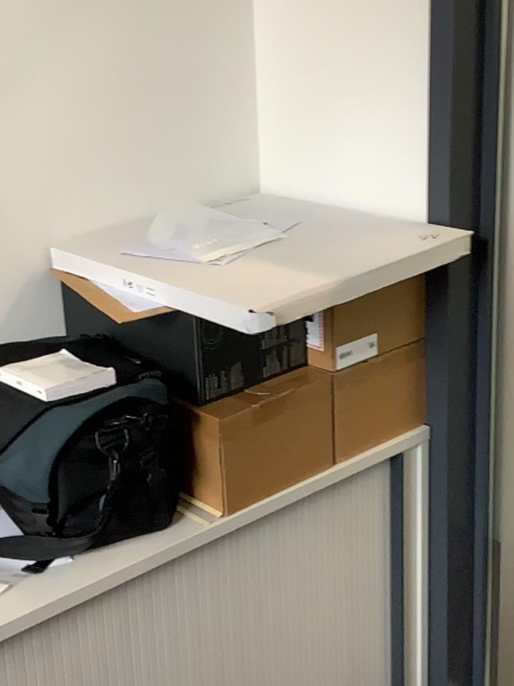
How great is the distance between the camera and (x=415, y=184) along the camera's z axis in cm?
189

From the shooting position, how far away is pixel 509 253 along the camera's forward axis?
2.02 meters

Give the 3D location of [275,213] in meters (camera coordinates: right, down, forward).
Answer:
(0.03, -0.24, 1.95)

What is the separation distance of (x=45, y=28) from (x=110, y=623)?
98cm

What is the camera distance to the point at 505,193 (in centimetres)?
189

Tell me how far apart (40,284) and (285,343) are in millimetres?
454

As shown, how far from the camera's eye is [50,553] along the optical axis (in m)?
1.60

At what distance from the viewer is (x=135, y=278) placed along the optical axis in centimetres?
167

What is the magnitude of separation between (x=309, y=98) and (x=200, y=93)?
21 cm

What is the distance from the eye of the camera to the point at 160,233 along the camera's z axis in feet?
6.09

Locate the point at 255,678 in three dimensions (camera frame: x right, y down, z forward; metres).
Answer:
(0.00, 0.58, 1.88)

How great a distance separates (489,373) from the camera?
2.00 m

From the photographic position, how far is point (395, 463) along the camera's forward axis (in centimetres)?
201

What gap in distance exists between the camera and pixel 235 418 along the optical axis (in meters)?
1.70

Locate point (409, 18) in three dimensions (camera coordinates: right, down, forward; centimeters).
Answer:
(26, -55, 181)
